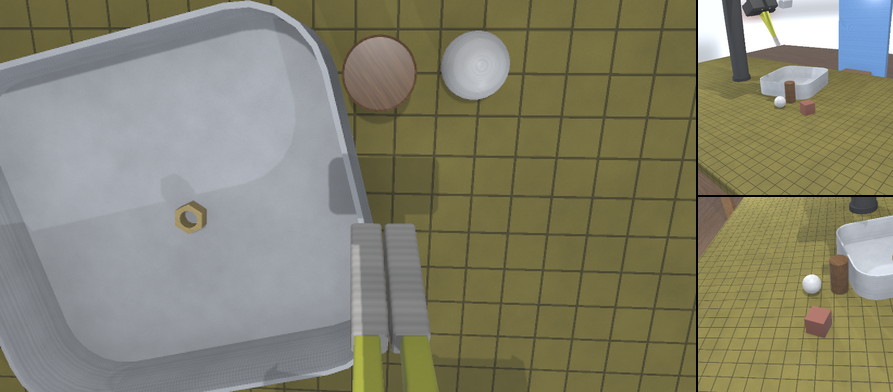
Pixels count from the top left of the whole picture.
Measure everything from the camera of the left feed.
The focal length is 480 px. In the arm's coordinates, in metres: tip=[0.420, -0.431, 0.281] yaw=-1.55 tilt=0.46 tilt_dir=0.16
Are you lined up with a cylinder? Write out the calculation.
Cylinder: pixel (379, 73)
Where the gripper would land: (379, 132)
Offset right in the image ≈ -0.002 m
Offset up in the image ≈ 0.040 m
Image right, in the arm's axes = (cos(yaw), sin(yaw)) = (cos(-1.55), sin(-1.55)) = (0.021, -1.000)
Image up, in the arm's axes = (-sin(yaw), cos(yaw)) = (1.000, 0.021)
Move = offset right · image right + offset up · image up = -0.002 · (0.021, -1.000) + 0.040 · (1.000, 0.021) = (0.040, 0.003) m
New position = tip + move = (0.420, -0.431) + (0.040, 0.003) = (0.460, -0.428) m
Length of the move = √(0.040² + 0.003²) = 0.040 m
Lined up (within 0.02 m)? 0.040 ≥ 0.02, so no
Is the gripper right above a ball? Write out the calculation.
Ball: pixel (475, 64)
Where the gripper would land: (379, 132)
Offset right in the image ≈ 0.053 m
Offset up in the image ≈ 0.045 m
Image right, in the arm's axes = (cos(yaw), sin(yaw)) = (cos(-1.55), sin(-1.55)) = (0.021, -1.000)
Image up, in the arm's axes = (-sin(yaw), cos(yaw)) = (1.000, 0.021)
Move = offset right · image right + offset up · image up = 0.053 · (0.021, -1.000) + 0.045 · (1.000, 0.021) = (0.046, -0.052) m
New position = tip + move = (0.420, -0.431) + (0.046, -0.052) = (0.466, -0.483) m
Length of the move = √(0.046² + (-0.052)²) = 0.069 m
Lined up (within 0.02 m)? 0.069 ≥ 0.02, so no
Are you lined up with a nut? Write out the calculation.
Nut: pixel (185, 222)
Where the gripper would land: (379, 132)
Offset right in the image ≈ -0.137 m
Offset up in the image ≈ -0.066 m
Image right, in the arm's axes = (cos(yaw), sin(yaw)) = (cos(-1.55), sin(-1.55)) = (0.021, -1.000)
Image up, in the arm's axes = (-sin(yaw), cos(yaw)) = (1.000, 0.021)
Move = offset right · image right + offset up · image up = -0.137 · (0.021, -1.000) + (-0.066) · (1.000, 0.021) = (-0.069, 0.136) m
New position = tip + move = (0.420, -0.431) + (-0.069, 0.136) = (0.351, -0.295) m
Length of the move = √((-0.069)² + 0.136²) = 0.153 m
Lined up (within 0.02 m)? 0.153 ≥ 0.02, so no
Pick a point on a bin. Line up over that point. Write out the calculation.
Bin: pixel (156, 153)
Where the gripper would land: (379, 132)
Offset right in the image ≈ -0.156 m
Offset up in the image ≈ -0.018 m
Image right, in the arm's axes = (cos(yaw), sin(yaw)) = (cos(-1.55), sin(-1.55)) = (0.021, -1.000)
Image up, in the arm's axes = (-sin(yaw), cos(yaw)) = (1.000, 0.021)
Move = offset right · image right + offset up · image up = -0.156 · (0.021, -1.000) + (-0.018) · (1.000, 0.021) = (-0.021, 0.156) m
New position = tip + move = (0.420, -0.431) + (-0.021, 0.156) = (0.399, -0.275) m
Length of the move = √((-0.021)² + 0.156²) = 0.157 m
Lined up to begin with (within 0.02 m)? 0.157 ≥ 0.02, so no
